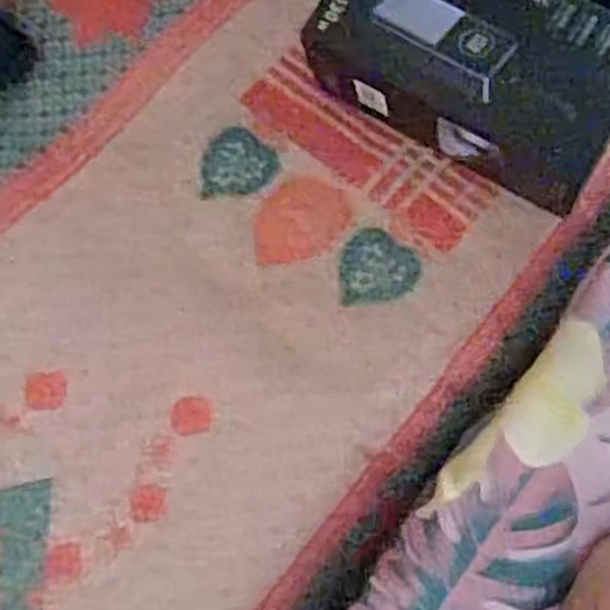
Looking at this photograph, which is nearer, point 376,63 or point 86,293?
point 376,63

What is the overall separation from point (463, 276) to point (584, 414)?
4.28 inches

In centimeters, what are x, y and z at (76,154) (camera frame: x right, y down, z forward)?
(-13.8, -9.5, 55.9)

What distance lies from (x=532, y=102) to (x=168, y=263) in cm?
23.3

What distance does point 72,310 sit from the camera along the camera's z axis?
1.734ft

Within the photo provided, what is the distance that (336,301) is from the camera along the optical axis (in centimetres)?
51.5

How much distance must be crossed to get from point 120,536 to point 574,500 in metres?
0.240

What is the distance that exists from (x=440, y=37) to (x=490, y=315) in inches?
6.67

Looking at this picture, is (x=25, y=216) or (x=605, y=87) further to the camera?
(x=25, y=216)

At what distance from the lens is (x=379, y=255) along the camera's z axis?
519mm

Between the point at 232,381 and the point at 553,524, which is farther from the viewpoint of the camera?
the point at 232,381

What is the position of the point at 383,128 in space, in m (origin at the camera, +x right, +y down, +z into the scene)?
(0.050, -0.112, 0.538)

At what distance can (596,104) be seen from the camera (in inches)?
17.78

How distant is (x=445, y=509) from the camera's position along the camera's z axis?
0.464 m

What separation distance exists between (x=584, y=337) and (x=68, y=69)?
0.363 meters

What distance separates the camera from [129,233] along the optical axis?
1.771 feet

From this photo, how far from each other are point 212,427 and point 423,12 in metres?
0.258

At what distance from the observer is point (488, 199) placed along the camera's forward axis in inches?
20.45

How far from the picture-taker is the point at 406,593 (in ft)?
1.485

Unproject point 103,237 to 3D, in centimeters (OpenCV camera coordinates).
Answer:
(-11.7, -4.2, 54.1)

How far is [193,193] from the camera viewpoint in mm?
544
